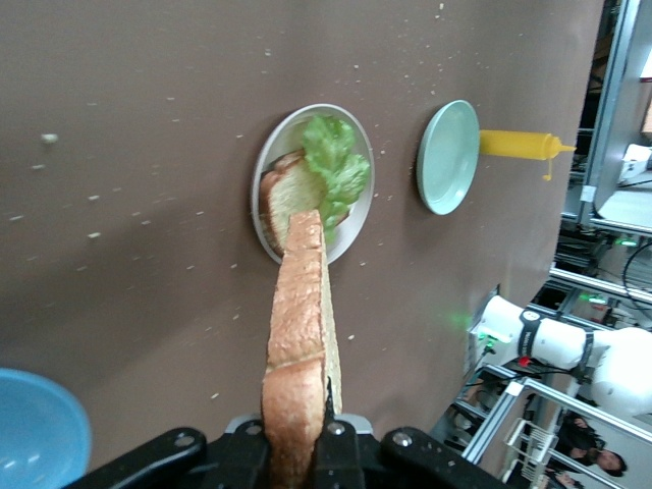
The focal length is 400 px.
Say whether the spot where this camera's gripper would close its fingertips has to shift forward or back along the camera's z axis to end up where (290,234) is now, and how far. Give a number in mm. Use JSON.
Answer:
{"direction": "forward", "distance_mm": 31}

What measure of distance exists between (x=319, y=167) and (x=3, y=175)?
0.278 m

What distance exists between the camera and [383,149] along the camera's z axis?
0.592 metres

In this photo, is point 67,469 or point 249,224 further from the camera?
point 249,224

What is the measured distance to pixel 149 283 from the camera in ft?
1.239

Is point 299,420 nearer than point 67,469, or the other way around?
point 299,420

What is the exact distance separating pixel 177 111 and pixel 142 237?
0.120 meters

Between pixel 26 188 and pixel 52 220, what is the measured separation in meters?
0.029

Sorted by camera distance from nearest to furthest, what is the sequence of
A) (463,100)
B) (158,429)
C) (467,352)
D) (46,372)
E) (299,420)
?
(299,420) < (46,372) < (158,429) < (463,100) < (467,352)

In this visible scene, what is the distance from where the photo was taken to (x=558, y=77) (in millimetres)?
1113

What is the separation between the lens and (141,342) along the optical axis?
1.268 feet

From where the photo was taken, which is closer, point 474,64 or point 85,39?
point 85,39

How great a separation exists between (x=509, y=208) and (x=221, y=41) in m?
0.934

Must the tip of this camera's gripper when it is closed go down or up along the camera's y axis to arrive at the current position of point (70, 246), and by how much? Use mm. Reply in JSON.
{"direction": "up", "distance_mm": 64}

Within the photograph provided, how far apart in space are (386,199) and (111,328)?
1.399 feet

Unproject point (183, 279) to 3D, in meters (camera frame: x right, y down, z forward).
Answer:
(-0.149, 0.032, 0.404)

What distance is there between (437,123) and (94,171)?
0.532m

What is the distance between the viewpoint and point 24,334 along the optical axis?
311mm

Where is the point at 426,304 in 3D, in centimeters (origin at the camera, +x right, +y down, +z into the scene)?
(20.5, 11.7, 83.5)

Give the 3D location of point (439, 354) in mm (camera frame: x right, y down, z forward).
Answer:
(270, 258, 966)

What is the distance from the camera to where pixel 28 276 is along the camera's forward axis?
0.996ft

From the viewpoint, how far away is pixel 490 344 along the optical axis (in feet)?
3.479

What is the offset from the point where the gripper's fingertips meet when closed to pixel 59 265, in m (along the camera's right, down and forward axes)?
(-0.208, -0.049, 0.153)

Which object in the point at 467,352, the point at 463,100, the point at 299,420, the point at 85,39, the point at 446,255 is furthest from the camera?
the point at 467,352

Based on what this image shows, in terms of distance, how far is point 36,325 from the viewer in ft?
1.036

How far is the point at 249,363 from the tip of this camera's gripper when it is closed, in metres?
0.360

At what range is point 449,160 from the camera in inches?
28.84
